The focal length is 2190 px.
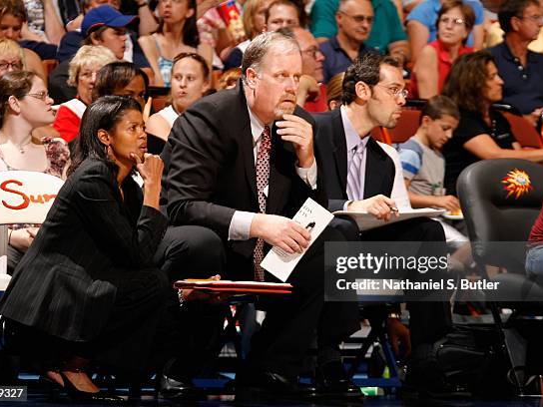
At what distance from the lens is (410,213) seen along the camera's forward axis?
9938 mm

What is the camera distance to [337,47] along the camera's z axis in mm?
16516

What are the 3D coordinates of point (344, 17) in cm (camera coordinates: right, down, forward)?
(56, -141, 1658)

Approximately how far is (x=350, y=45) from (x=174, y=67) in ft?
11.0

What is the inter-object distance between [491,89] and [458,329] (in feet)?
15.0

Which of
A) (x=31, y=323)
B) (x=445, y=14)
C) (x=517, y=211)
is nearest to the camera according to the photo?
(x=31, y=323)

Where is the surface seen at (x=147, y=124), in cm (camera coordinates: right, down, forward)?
(-73, -46, 1278)

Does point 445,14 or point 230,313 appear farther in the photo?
point 445,14

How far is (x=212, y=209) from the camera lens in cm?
888

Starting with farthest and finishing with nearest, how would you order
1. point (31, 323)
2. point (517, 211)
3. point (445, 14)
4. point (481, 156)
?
point (445, 14), point (481, 156), point (517, 211), point (31, 323)

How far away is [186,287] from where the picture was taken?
27.1 feet

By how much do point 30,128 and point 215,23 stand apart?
19.5 ft

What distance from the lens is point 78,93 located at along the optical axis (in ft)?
43.6

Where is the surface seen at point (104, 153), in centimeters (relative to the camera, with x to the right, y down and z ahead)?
(-69, -21, 902)

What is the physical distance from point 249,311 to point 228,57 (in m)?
5.38

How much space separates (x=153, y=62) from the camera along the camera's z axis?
609 inches

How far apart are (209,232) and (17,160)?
2914mm

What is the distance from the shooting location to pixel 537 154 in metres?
14.5

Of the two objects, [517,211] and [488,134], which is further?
[488,134]

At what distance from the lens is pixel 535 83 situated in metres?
17.0

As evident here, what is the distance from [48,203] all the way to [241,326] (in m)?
1.23

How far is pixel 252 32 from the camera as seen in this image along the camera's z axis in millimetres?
16390

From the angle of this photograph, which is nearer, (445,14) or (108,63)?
(108,63)
